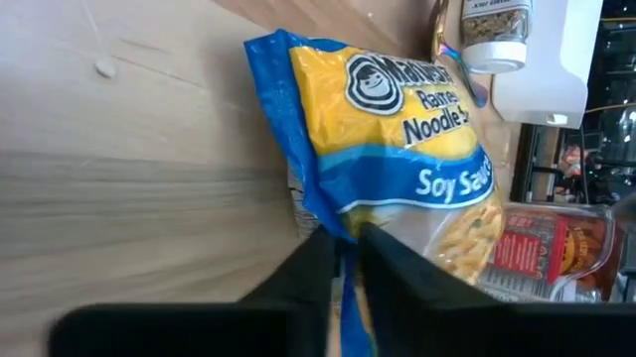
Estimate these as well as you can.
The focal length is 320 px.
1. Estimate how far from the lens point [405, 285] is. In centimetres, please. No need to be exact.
That's 6 cm.
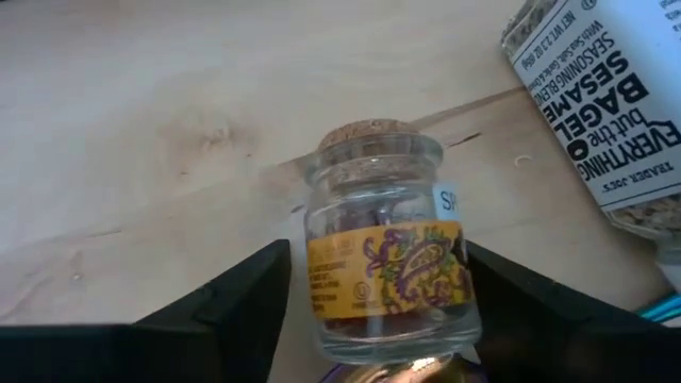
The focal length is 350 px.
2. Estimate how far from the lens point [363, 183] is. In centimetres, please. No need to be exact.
That's 8 cm.
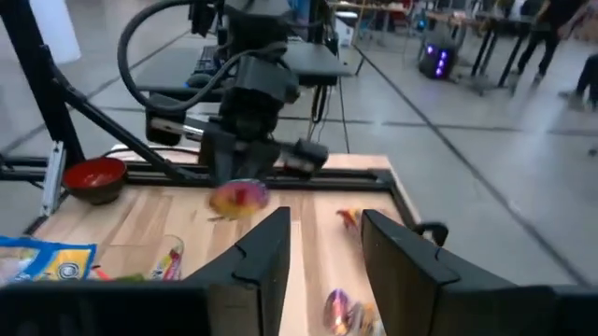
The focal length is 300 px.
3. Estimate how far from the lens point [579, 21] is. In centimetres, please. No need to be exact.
That's 422 cm.
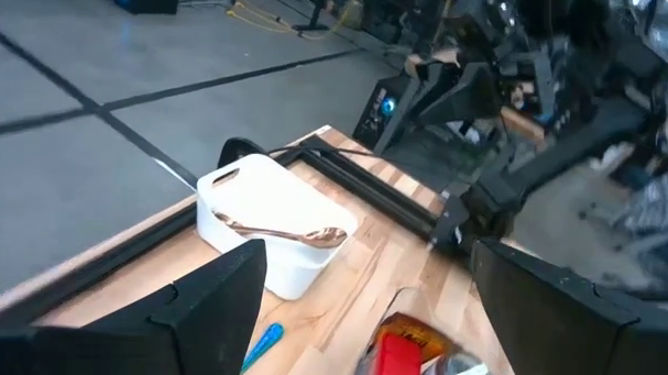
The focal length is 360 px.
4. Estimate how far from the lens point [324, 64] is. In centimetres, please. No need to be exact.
That's 389 cm.
